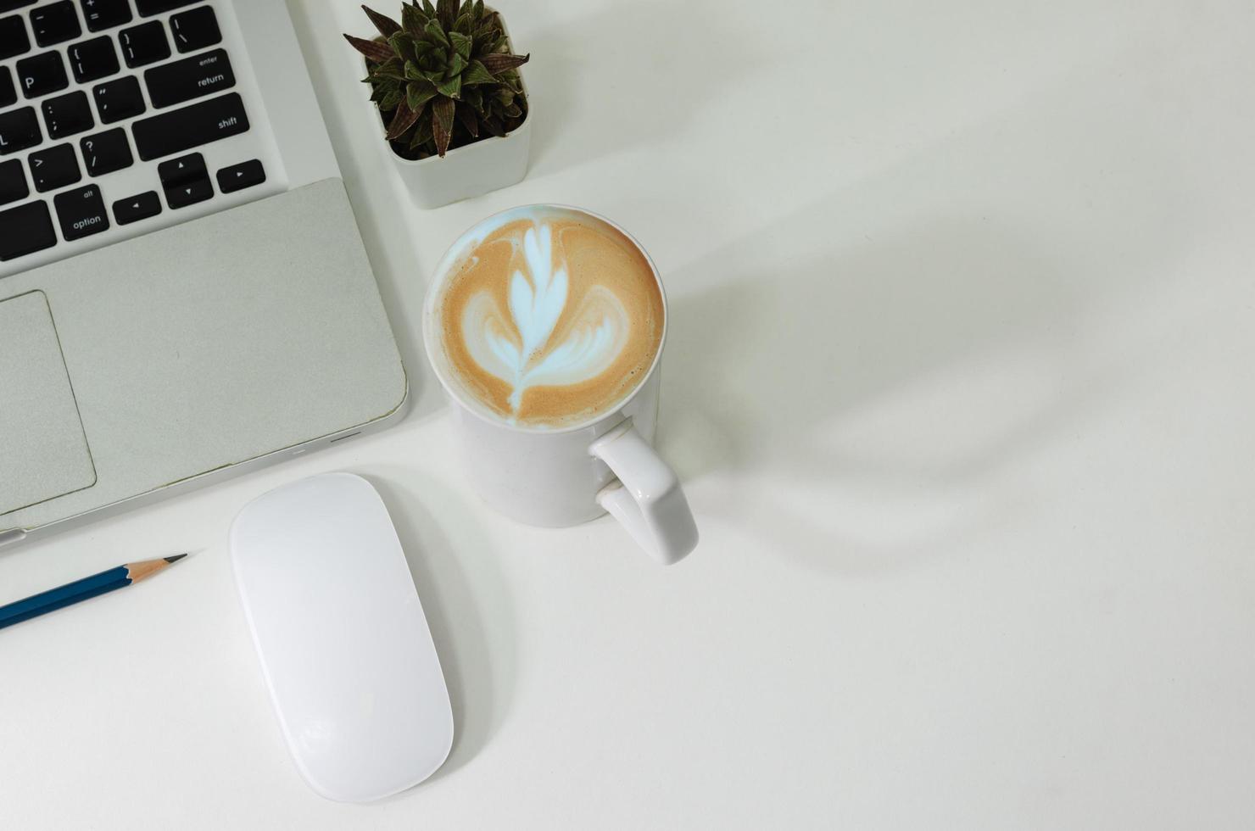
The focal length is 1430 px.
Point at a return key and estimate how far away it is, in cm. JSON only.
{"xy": [190, 78], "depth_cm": 49.8}
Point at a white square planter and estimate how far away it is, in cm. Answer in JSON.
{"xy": [467, 162], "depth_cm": 50.1}
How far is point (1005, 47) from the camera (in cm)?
55.5
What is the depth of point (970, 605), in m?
0.502
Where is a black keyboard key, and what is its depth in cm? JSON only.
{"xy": [190, 127], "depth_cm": 49.3}
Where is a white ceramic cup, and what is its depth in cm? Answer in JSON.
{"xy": [569, 451], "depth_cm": 42.8}
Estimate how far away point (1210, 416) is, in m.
0.521
